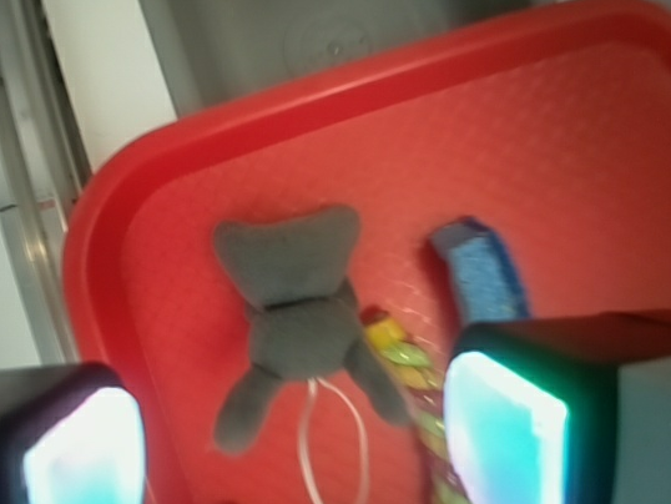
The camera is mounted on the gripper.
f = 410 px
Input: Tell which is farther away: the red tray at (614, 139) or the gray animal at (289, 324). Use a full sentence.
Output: Measured from the camera, the farther of the red tray at (614, 139) and the gray animal at (289, 324) is the red tray.
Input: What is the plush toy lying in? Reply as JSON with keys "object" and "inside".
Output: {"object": "plush toy", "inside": "tray"}
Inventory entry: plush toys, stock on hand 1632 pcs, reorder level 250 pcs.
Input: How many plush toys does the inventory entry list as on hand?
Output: 1632 pcs
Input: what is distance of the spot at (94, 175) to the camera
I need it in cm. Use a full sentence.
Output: From the viewpoint of this photo, the spot at (94, 175) is 14.7 centimeters away.
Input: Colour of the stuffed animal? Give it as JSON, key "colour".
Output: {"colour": "gray"}
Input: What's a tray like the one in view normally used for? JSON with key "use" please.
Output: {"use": "carrying or holding items such as food"}
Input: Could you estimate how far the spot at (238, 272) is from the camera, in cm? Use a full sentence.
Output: From the lens, the spot at (238, 272) is about 13.6 centimeters away.
